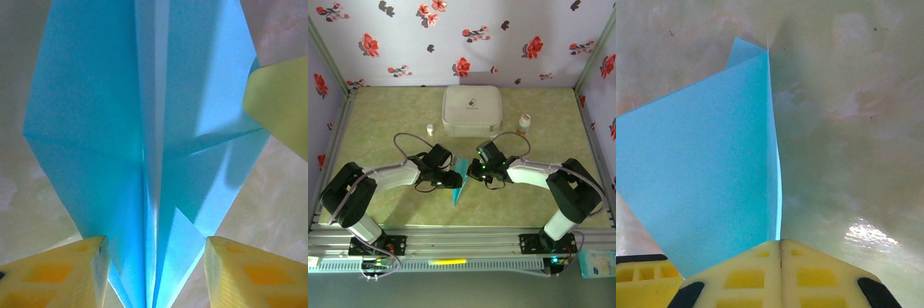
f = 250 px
the spot at pixel <670, 20> depth estimate: 0.151 m.
direct distance the spot at pixel <713, 52>–the paper plane located at <710, 174>: 0.070 m.
camera range to the paper plane located at <710, 174>: 0.105 m.
range to the spot at pixel <852, 57>: 0.091 m.
